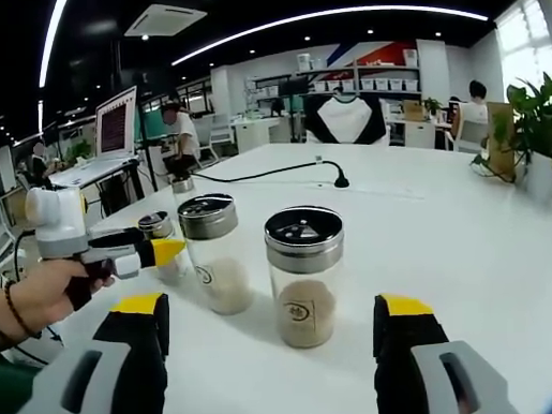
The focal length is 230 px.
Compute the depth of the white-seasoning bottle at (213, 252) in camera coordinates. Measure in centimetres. Roughly 19.0 centimetres.
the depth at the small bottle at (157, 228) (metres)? Roughly 0.246 metres.
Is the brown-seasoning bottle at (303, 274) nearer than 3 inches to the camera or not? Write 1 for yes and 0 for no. 0
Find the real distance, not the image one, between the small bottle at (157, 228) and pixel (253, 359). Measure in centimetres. I get 18.2 centimetres.
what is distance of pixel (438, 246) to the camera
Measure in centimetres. It's about 27.1 centimetres away.
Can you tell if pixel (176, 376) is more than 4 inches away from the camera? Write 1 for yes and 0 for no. 1
